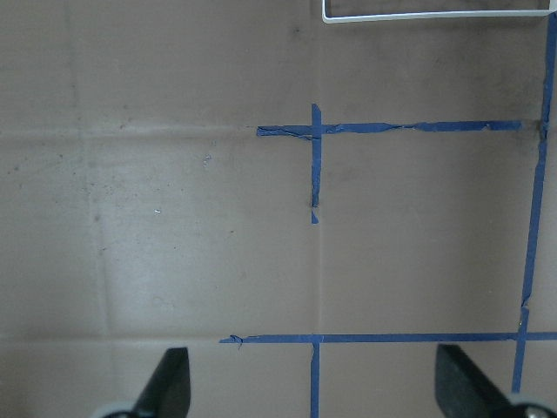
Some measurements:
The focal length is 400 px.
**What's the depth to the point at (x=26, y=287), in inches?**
18.5 inches

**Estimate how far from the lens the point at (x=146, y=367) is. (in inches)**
19.2 inches

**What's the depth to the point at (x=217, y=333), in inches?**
18.7 inches

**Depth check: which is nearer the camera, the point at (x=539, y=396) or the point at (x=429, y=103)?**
the point at (x=429, y=103)

